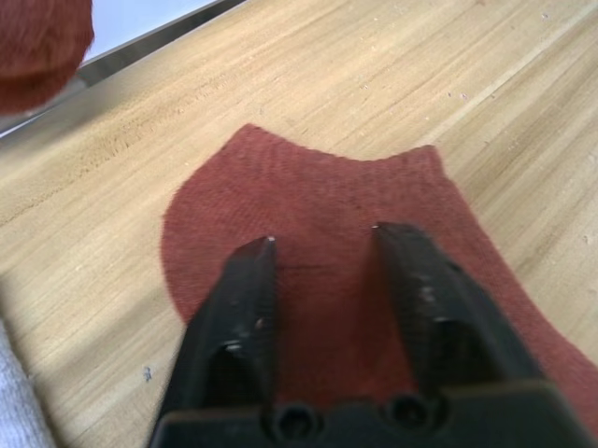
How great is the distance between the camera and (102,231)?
0.126 m

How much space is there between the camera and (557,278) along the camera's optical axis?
0.123m

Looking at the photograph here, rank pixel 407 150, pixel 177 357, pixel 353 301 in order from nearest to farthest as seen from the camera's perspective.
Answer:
pixel 177 357 < pixel 353 301 < pixel 407 150

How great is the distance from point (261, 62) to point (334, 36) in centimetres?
3.8

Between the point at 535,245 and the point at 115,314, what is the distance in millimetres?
141

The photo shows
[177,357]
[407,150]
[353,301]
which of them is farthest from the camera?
[407,150]

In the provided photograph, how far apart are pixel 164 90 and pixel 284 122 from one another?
5.6 cm

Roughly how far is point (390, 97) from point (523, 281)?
88mm

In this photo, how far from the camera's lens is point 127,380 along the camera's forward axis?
0.105m

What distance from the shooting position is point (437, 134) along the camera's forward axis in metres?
0.147

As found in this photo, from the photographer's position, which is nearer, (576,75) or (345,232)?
(345,232)

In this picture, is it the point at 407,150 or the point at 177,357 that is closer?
the point at 177,357

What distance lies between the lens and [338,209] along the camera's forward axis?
12.0 centimetres

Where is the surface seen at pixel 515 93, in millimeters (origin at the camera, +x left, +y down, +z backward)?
(-92, -55, -159)

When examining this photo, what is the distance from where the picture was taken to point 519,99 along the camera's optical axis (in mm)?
157

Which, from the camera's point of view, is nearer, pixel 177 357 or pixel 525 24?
pixel 177 357

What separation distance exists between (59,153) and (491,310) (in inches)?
6.08

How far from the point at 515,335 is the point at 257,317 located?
0.153 feet

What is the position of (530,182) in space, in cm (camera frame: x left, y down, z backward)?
(-8.6, -1.5, -13.9)

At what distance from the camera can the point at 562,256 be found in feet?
0.417

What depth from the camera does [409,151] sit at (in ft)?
0.468

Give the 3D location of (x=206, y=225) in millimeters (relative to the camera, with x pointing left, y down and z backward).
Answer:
(30, 1, -118)

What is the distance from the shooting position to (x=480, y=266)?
4.73 inches
